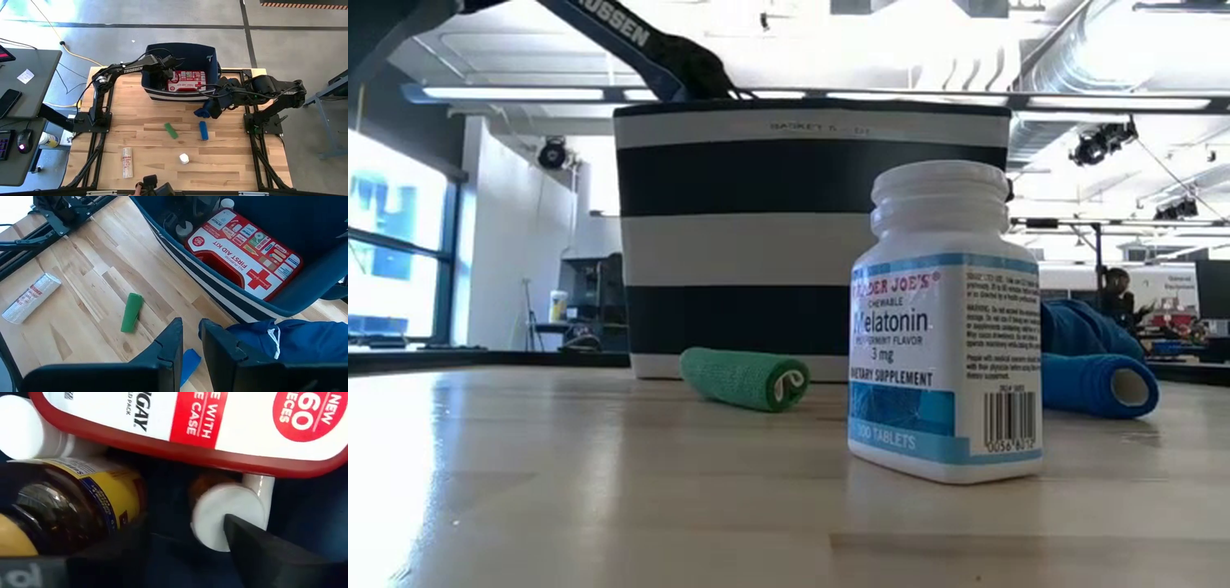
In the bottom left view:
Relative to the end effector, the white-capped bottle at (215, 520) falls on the right.
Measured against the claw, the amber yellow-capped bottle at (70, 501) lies left.
